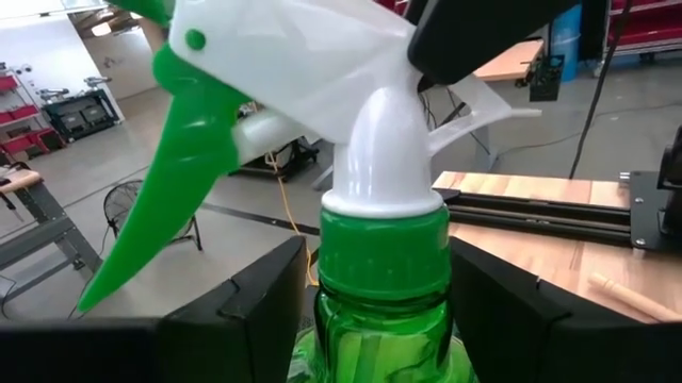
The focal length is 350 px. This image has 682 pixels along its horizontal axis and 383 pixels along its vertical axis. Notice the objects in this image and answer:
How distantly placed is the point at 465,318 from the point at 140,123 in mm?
6482

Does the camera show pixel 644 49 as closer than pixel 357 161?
No

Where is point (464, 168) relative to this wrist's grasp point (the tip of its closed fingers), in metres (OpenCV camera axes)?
(0.845, -0.206, 2.341)

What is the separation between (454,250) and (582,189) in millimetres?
644

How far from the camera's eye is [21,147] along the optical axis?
478.5 centimetres

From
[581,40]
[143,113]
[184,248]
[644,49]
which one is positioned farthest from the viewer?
[143,113]

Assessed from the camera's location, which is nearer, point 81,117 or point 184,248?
point 184,248

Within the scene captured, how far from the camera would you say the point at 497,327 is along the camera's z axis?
73mm

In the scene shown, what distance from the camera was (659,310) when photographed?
38.0cm

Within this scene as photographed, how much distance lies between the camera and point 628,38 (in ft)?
10.940

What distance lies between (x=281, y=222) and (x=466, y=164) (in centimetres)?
139.4

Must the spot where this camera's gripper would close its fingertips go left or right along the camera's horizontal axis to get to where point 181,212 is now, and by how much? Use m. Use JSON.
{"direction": "left", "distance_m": 0.046}

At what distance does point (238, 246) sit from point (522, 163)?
2.006 meters

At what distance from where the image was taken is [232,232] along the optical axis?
2517 mm

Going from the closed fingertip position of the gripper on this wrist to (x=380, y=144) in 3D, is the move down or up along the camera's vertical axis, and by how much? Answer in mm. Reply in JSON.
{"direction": "up", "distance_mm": 29}

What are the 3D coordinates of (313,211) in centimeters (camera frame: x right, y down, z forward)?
(-22.0, 12.0, 253.7)

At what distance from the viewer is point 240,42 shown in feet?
0.199

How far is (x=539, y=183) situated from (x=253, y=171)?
10.056 feet

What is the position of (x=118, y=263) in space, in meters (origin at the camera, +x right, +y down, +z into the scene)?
(-0.049, 0.015, 0.075)

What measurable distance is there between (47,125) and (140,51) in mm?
1734

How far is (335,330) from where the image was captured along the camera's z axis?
0.241 ft

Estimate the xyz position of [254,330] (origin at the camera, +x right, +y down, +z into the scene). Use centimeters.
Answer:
(-1.6, 2.5, 6.3)

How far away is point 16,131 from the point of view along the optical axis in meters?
4.720

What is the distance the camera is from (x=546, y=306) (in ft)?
0.202

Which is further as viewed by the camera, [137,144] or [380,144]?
[137,144]

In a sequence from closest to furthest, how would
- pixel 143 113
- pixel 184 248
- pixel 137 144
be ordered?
pixel 184 248, pixel 137 144, pixel 143 113

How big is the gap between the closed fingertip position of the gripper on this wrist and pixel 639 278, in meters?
0.491
